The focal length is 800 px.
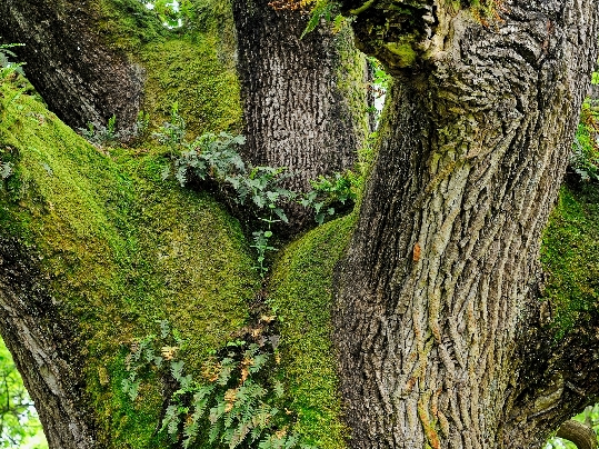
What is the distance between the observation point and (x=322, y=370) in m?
3.81

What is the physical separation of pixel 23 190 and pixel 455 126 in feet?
6.53

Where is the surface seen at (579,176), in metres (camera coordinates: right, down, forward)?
(1.34, -0.23, 3.89)

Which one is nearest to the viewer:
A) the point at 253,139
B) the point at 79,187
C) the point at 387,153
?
the point at 387,153

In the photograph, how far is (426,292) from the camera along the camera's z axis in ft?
11.4

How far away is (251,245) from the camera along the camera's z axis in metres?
4.51

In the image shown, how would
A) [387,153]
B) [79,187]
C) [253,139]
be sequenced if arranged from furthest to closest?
1. [253,139]
2. [79,187]
3. [387,153]

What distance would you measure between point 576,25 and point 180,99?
263 centimetres

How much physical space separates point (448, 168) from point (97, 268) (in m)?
1.80

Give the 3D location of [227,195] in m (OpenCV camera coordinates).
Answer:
(-0.42, -0.17, 4.61)

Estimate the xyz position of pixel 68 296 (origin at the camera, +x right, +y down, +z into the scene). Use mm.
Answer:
(-1102, 342, 3767)

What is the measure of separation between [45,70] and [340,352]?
275 centimetres

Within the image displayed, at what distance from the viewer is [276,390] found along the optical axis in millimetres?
3808

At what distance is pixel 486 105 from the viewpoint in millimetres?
3010

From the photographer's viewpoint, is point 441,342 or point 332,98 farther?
point 332,98

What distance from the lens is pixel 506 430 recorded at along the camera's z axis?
385cm

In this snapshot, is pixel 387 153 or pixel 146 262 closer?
pixel 387 153

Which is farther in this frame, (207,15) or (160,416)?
(207,15)

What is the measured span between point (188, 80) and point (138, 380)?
216cm

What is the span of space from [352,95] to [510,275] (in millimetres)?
1976

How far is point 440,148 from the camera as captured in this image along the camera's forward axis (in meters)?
3.12

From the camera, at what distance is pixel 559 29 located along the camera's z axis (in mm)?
3181

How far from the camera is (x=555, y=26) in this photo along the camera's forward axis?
3168 mm
